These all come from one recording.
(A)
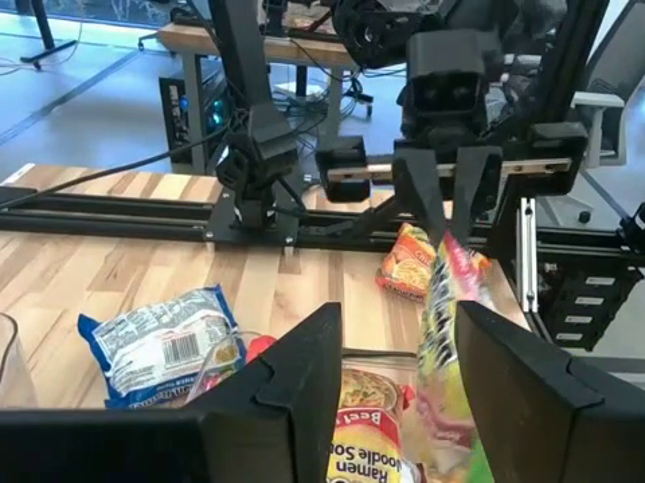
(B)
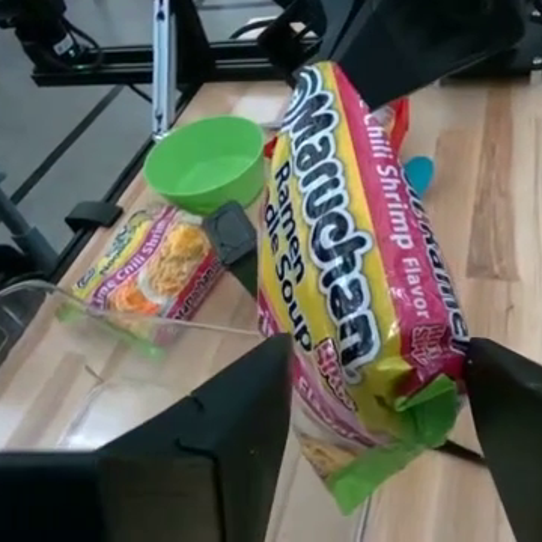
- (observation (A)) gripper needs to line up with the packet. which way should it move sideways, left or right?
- left
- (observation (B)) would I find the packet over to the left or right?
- right
